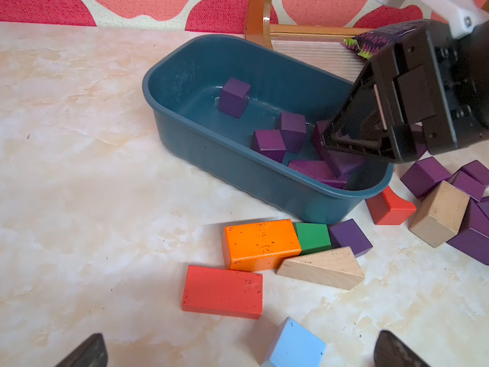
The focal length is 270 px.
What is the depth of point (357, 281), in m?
0.212
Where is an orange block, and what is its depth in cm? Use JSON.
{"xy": [259, 245], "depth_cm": 20.9}
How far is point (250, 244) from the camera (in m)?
0.209
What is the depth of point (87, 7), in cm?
43.7
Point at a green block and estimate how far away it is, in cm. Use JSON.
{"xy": [314, 239], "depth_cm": 23.4}
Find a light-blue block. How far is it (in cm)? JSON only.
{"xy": [295, 351], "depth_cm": 17.0}
